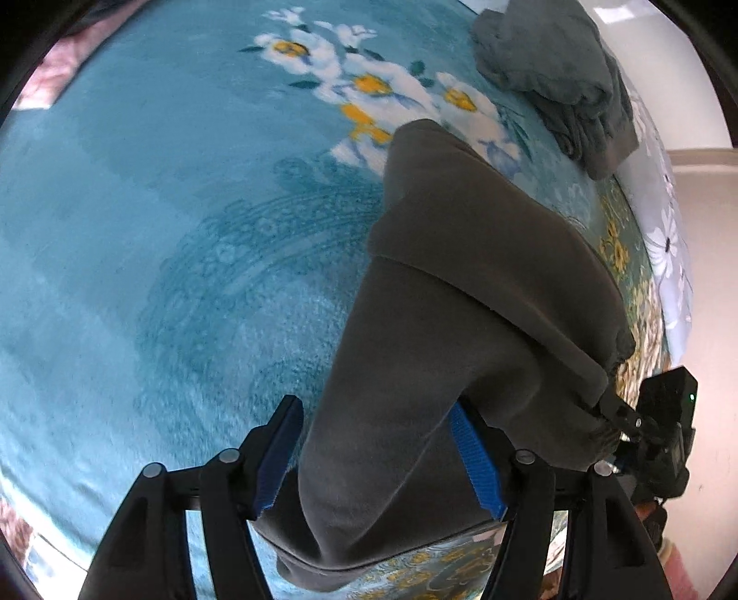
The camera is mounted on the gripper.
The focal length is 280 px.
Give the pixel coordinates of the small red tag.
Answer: not in the image
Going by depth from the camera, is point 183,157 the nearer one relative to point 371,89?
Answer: yes
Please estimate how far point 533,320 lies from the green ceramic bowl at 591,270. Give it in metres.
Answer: not in this picture
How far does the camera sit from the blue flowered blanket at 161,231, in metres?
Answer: 0.13 meters
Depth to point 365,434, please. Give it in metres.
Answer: 0.11 meters
